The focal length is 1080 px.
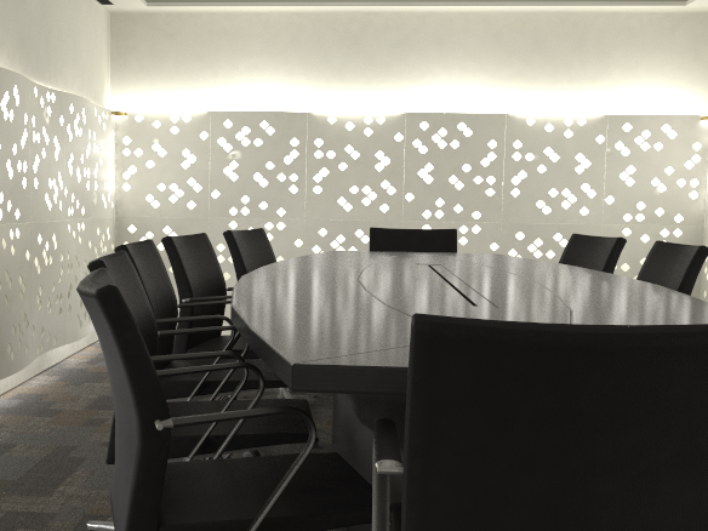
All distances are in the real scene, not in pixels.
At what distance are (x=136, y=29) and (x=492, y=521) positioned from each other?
230 inches

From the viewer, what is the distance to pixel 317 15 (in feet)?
22.0

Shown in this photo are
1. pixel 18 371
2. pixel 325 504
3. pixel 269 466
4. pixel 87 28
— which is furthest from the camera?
pixel 87 28

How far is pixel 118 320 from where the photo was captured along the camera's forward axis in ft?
5.33

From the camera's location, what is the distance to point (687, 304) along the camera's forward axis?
103 inches

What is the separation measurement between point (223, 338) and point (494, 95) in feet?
11.3

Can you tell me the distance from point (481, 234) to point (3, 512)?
4238 mm

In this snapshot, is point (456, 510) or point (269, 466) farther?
point (269, 466)

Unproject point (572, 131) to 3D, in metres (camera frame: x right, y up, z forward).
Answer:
(1.30, 0.80, 6.64)

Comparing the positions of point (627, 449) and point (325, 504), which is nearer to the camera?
point (627, 449)

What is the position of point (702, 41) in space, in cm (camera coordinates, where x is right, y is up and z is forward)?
(207, 133, 673)

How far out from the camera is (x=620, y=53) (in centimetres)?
674

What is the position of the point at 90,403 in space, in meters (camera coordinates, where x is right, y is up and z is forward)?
(-1.13, -0.59, 4.51)

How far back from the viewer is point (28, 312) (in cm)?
484

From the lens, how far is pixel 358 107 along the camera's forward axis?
22.1 ft

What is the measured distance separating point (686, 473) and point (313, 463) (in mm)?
836

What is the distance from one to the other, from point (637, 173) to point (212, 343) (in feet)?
12.2

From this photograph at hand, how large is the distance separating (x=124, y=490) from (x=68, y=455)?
6.51 feet

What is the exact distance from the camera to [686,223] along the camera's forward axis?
21.9 feet

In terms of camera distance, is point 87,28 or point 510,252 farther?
point 510,252

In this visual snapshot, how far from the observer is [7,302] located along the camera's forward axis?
4534 mm

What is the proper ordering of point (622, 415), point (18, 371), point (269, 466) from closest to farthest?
1. point (622, 415)
2. point (269, 466)
3. point (18, 371)

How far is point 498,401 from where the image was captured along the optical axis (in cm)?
133
